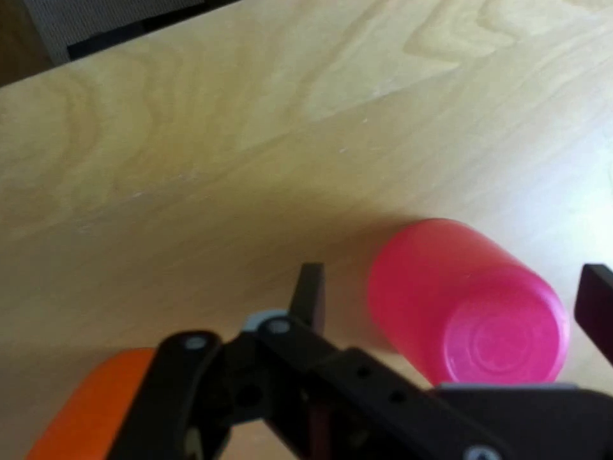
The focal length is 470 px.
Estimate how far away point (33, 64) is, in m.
0.93
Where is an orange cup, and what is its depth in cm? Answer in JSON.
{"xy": [95, 409], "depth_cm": 19.0}
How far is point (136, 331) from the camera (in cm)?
23.6
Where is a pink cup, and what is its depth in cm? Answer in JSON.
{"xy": [459, 300], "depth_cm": 16.6}
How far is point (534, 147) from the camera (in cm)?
25.1
